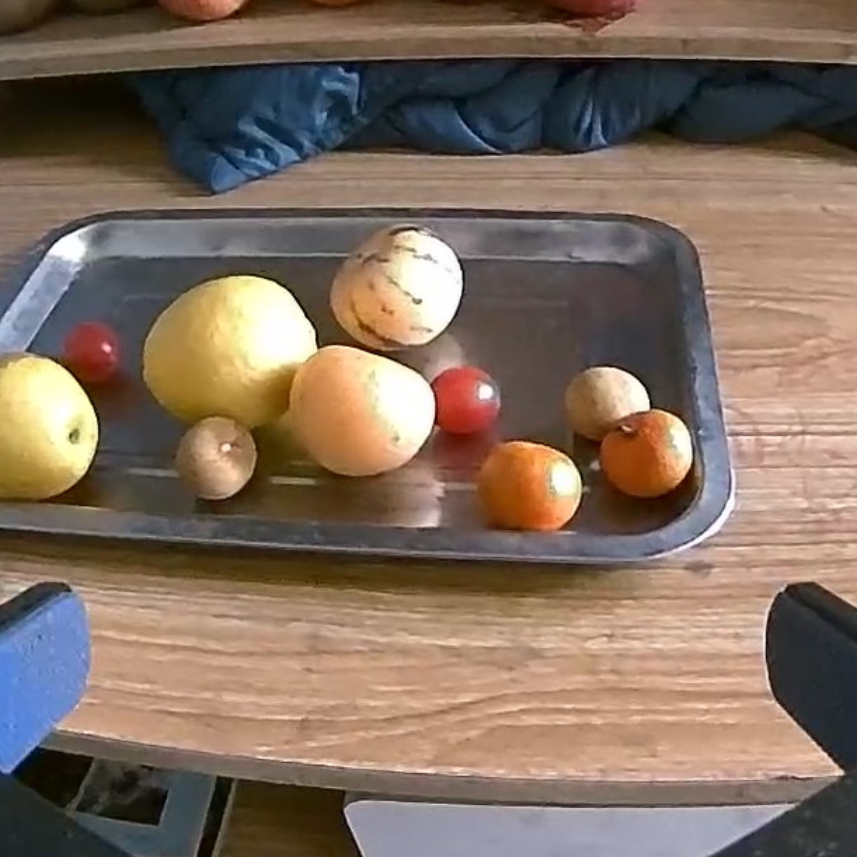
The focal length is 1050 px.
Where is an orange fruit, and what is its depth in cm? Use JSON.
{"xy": [363, 410], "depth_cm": 33.9}
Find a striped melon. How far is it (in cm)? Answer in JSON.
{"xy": [399, 286], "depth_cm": 38.9}
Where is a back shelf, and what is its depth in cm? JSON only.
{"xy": [838, 34], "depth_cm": 49.7}
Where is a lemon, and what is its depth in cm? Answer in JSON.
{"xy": [227, 349], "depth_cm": 35.3}
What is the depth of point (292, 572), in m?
0.33
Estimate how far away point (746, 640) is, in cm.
29.4
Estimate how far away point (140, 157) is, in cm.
57.9
